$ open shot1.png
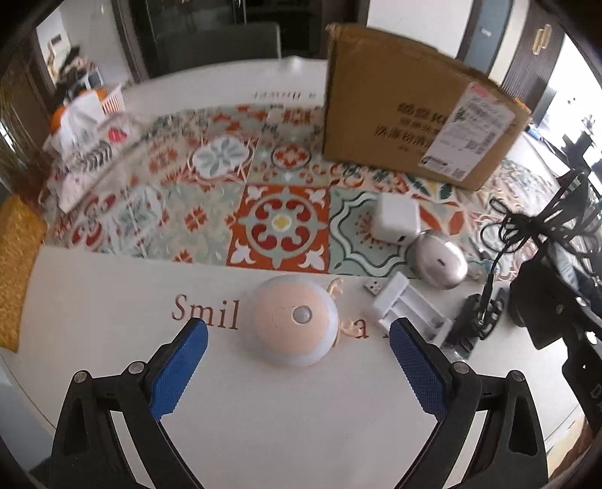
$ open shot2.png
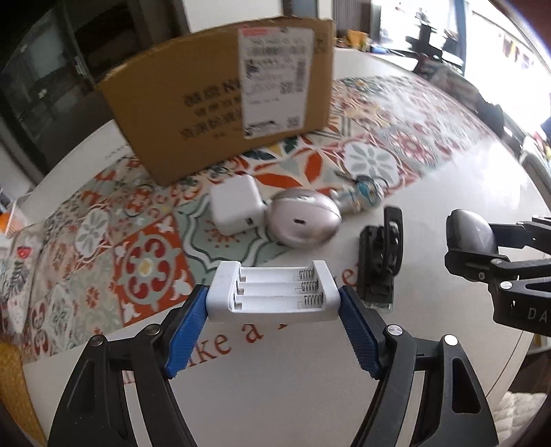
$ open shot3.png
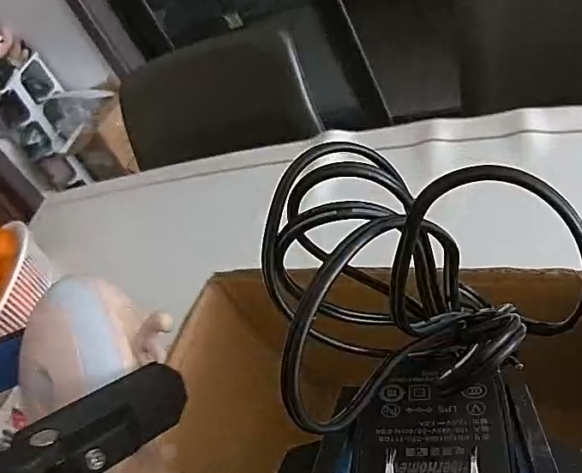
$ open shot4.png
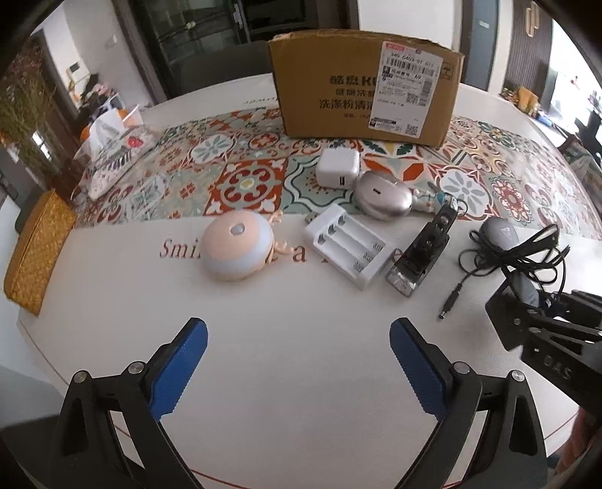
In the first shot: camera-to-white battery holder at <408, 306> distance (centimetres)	18.7
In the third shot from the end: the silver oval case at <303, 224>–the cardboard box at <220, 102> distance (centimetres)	13.9
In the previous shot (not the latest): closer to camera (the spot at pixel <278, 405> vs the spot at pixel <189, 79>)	spot at pixel <278, 405>
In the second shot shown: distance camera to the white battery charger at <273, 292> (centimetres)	12.2
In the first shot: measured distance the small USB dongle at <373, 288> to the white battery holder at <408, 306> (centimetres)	3.7
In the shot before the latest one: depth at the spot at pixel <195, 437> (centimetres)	28.3
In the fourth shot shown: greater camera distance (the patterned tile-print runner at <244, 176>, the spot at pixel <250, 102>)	spot at pixel <250, 102>
